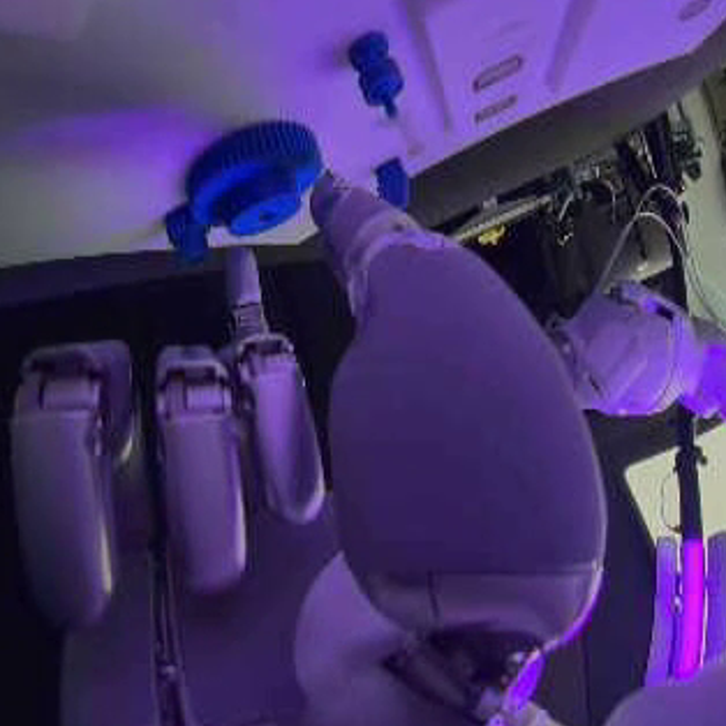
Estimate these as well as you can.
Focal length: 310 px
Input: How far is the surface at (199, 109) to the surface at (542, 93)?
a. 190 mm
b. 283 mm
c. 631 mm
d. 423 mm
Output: a
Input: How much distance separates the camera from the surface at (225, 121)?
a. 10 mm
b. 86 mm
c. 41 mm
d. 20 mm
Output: b
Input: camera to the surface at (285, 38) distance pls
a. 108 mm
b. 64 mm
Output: b
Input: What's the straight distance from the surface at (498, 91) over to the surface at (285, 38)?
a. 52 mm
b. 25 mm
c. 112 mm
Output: c
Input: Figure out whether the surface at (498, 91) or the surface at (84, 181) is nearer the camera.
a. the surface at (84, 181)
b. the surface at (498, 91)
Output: a
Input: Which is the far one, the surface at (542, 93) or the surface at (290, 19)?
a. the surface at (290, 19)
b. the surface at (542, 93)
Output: b
